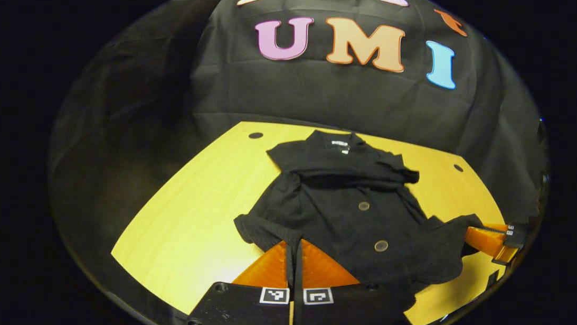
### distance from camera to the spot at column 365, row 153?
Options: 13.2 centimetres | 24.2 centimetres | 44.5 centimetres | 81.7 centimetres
44.5 centimetres

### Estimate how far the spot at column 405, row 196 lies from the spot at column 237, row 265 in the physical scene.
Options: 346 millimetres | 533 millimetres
346 millimetres

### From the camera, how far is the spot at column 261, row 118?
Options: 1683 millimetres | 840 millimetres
840 millimetres

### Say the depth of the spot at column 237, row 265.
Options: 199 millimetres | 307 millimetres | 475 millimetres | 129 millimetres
199 millimetres

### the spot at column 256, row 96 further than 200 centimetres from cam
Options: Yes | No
No

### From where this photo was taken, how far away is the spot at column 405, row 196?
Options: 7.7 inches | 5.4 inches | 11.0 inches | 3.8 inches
11.0 inches

